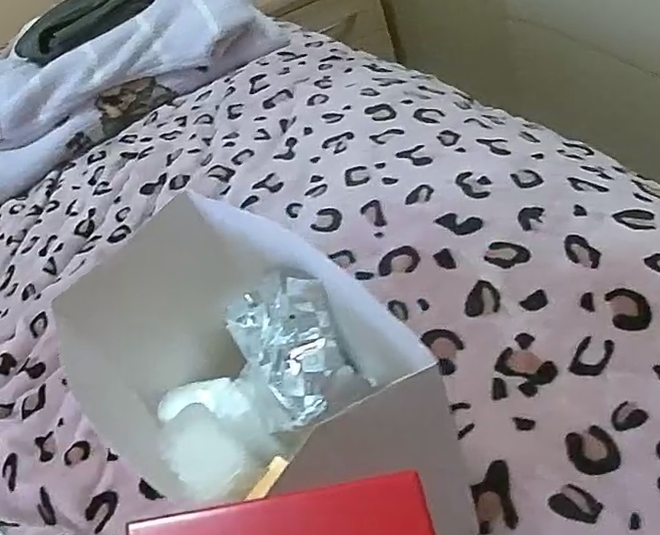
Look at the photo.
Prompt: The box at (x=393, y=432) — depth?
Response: Around 23.1cm.

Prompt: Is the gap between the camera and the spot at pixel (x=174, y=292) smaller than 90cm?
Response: Yes.

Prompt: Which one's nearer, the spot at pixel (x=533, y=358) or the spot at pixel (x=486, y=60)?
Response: The spot at pixel (x=533, y=358).

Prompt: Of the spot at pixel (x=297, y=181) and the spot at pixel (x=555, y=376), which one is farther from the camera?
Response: The spot at pixel (x=297, y=181).

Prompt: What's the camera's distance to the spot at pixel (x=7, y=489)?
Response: Around 45.1cm.

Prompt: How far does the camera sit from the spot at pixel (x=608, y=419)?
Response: Around 35.8cm.

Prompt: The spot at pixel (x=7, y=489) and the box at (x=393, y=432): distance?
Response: Around 39.1cm.

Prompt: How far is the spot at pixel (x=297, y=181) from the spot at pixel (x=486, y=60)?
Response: Around 96.7cm.

